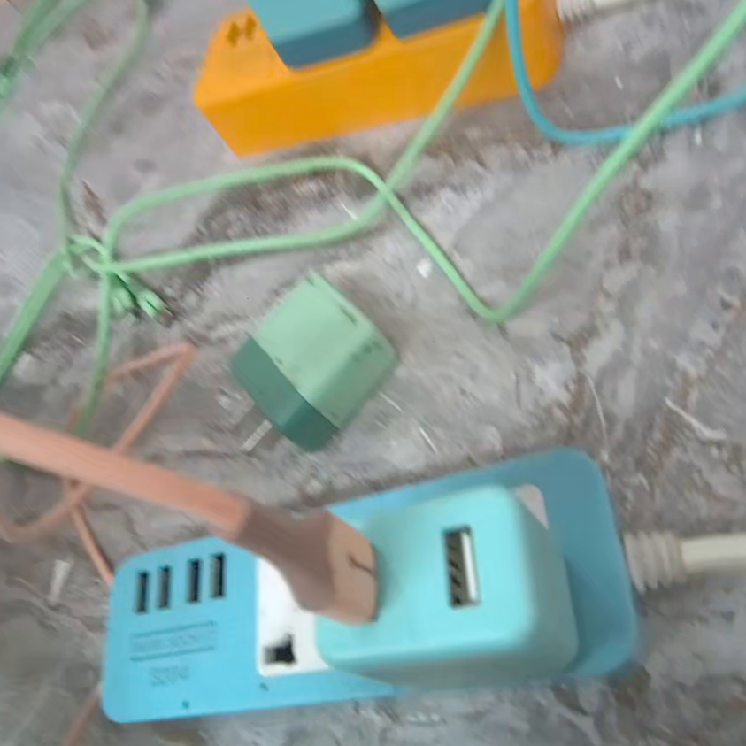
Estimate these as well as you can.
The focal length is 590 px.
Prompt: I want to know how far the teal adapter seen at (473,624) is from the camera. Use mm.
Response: 99 mm

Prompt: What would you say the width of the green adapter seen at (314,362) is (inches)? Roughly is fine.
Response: 2 in

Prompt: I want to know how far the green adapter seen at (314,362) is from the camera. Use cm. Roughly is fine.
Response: 20 cm

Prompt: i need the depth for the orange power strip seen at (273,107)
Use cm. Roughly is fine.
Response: 26 cm

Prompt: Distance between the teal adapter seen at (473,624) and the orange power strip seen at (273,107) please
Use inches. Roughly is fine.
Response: 9 in

